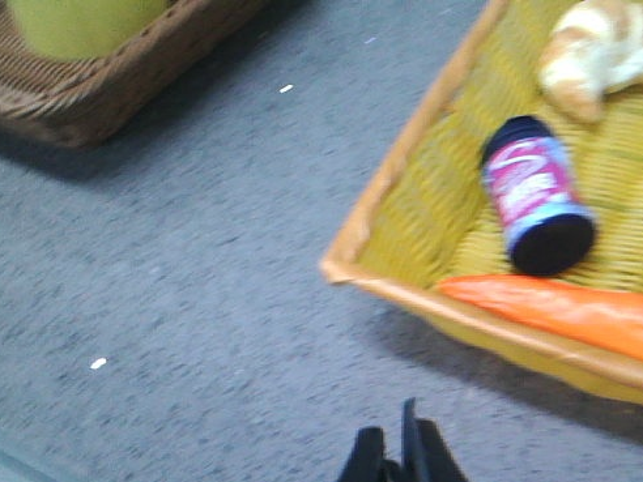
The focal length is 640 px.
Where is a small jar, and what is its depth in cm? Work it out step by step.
Pixel: (536, 195)
Opposite edges: (511, 119), (562, 272)
Size in pixels = sqrt((562 - 511)**2 + (272 - 119)**2) = 161 px
Physical size ~ 9.0 cm
Depth = focal length * physical size / size in pixels = 640 * 9.0 / 161 = 35.8 cm
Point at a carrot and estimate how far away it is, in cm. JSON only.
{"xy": [593, 320], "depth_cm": 29.8}
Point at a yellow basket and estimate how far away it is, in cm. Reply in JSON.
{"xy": [404, 137], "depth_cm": 34.1}
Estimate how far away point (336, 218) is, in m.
0.396
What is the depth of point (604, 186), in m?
0.399
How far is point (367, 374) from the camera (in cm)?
32.8
